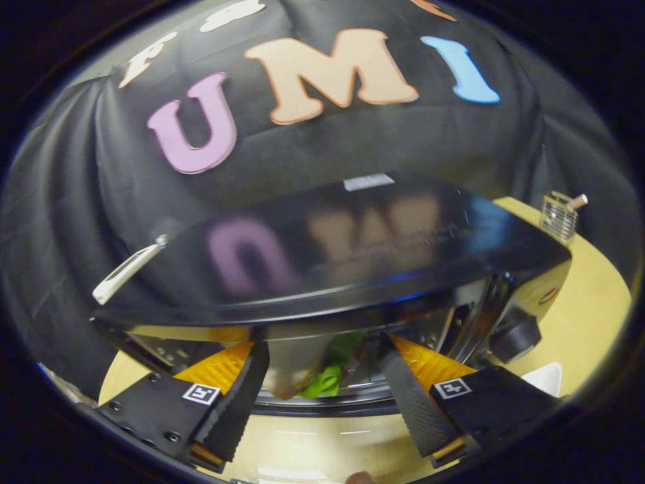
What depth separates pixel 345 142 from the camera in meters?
0.468

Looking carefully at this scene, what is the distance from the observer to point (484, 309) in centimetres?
7.0

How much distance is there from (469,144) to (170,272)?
682 millimetres

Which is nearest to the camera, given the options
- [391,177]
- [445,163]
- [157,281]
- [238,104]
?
[157,281]

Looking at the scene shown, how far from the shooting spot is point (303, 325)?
75 millimetres

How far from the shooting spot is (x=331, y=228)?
135mm

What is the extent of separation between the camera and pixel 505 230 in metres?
0.082

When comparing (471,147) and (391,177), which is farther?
(471,147)

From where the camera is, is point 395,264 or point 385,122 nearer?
point 395,264

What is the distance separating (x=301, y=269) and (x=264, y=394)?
0.601 feet

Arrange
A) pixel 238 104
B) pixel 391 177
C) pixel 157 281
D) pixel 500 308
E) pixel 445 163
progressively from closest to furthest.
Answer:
pixel 500 308
pixel 157 281
pixel 391 177
pixel 238 104
pixel 445 163

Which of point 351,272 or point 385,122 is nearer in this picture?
point 351,272

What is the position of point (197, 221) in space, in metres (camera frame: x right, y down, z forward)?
(-0.382, -0.076, 0.598)

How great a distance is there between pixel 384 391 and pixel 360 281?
15.7 centimetres

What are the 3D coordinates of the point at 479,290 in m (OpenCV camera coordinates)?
(0.059, 0.020, 0.066)

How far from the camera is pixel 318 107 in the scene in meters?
0.416

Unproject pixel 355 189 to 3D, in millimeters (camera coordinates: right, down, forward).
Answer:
(32, -58, 204)

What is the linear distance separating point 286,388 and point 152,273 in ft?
0.519

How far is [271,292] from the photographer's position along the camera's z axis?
0.296 ft

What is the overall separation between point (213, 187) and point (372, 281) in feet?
1.943

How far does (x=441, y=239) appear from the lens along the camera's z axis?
0.302 ft

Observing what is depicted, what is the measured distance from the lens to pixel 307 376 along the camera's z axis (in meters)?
0.133

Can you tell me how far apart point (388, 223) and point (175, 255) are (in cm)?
18.9
